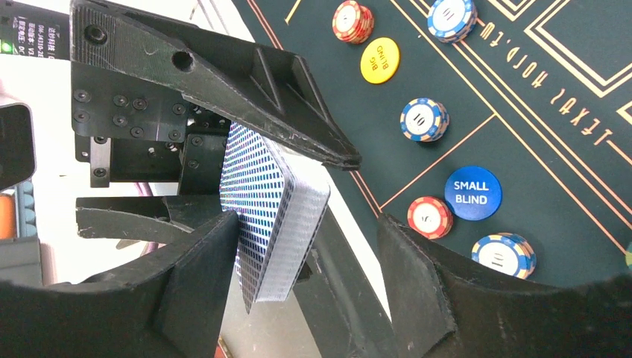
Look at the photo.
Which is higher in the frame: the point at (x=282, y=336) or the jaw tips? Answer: the jaw tips
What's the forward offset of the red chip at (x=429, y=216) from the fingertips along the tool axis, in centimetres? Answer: 8.6 centimetres
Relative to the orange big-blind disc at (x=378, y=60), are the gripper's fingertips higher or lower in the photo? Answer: lower
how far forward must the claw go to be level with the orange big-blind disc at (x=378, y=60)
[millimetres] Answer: 245 millimetres
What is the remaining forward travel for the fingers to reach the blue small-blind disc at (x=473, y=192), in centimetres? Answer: 9.2 centimetres
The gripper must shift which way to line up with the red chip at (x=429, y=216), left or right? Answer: right
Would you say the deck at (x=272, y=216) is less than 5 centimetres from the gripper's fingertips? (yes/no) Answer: yes
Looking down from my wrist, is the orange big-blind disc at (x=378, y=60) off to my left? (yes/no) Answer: no
